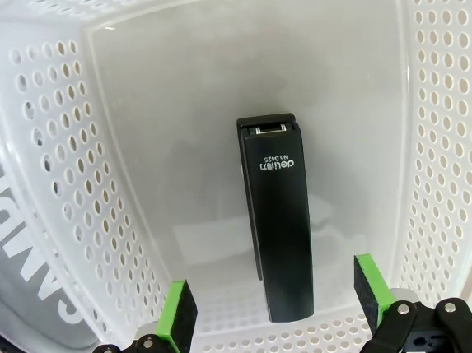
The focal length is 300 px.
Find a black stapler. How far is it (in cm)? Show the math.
Position in the image: (276, 225)
Edge pixels: (250, 222), (309, 214)
Size in the image = sqrt((309 - 250)^2 + (222 - 214)^2) = 60 px
Real size: about 3.0 cm
Depth = focal length * real size / size in the image = 300 * 3.0 / 60 = 15.0 cm
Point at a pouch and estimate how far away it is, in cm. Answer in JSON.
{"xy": [37, 267], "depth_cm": 14.8}
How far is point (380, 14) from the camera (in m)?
0.145
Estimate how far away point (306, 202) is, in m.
0.149
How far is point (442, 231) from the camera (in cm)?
16.9
